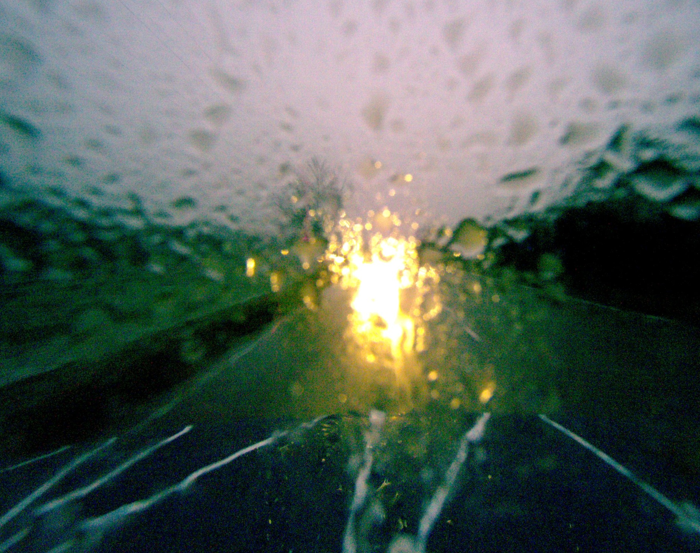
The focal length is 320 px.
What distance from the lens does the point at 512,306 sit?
8626 millimetres

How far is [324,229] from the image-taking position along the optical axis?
109 ft

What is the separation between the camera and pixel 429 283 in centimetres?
1543

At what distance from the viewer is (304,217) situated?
2844cm

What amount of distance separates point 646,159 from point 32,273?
4242 inches

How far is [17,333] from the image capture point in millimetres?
23810

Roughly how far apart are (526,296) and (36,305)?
1859 inches

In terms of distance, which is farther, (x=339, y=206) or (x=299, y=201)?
(x=339, y=206)

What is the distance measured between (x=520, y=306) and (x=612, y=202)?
30.5 ft

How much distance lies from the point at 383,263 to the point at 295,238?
14370 mm

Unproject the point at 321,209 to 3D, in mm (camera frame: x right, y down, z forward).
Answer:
(-2766, -6960, 32609)

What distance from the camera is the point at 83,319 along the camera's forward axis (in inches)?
1117

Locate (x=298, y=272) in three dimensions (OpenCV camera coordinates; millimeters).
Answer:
(-11976, -1302, 78332)

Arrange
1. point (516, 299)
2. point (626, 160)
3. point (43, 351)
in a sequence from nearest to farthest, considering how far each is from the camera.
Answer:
point (516, 299), point (626, 160), point (43, 351)

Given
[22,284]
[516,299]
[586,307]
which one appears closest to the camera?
[586,307]

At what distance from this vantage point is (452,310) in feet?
27.8

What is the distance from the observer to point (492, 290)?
38.8ft

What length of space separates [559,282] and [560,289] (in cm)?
448

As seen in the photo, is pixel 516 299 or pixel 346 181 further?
pixel 346 181

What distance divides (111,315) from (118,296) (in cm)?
1448

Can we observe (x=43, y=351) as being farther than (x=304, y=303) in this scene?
Yes

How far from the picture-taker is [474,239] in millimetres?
38744

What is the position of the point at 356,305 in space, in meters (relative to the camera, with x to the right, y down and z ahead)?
(0.25, 0.86, 9.93)
